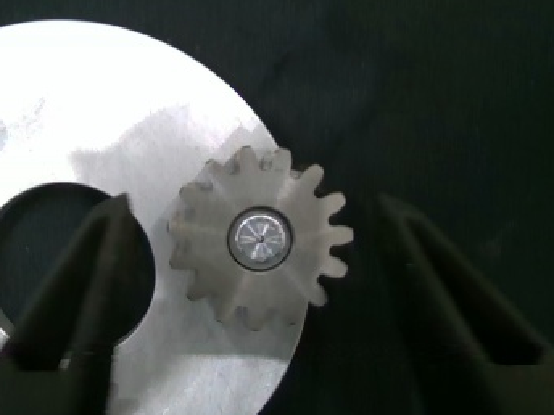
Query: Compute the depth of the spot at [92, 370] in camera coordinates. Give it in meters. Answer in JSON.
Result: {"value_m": 0.077}
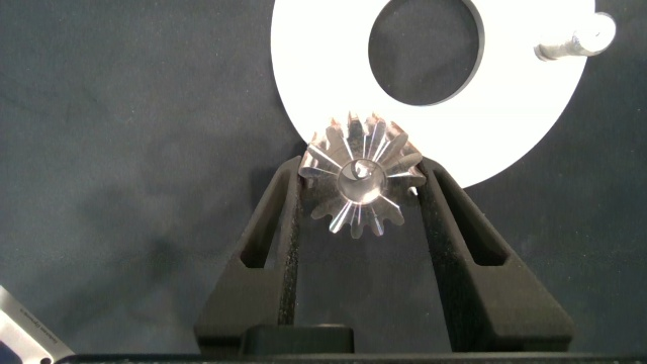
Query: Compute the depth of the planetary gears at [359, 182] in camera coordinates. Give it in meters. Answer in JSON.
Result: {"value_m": 0.107}
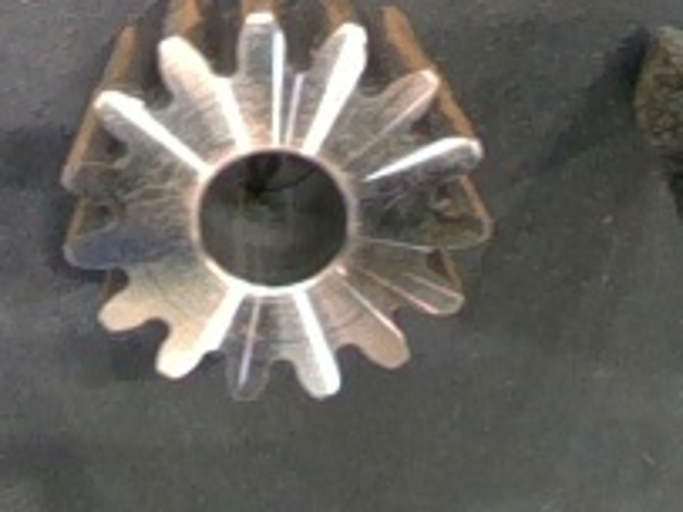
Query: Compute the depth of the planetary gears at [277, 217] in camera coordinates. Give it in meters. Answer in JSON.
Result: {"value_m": 0.119}
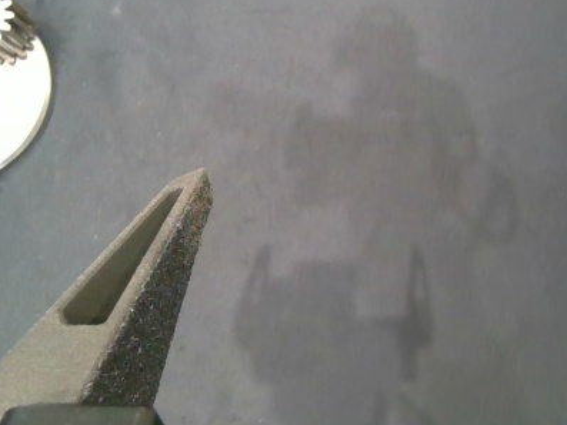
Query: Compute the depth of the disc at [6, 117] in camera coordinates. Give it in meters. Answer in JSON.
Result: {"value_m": 0.335}
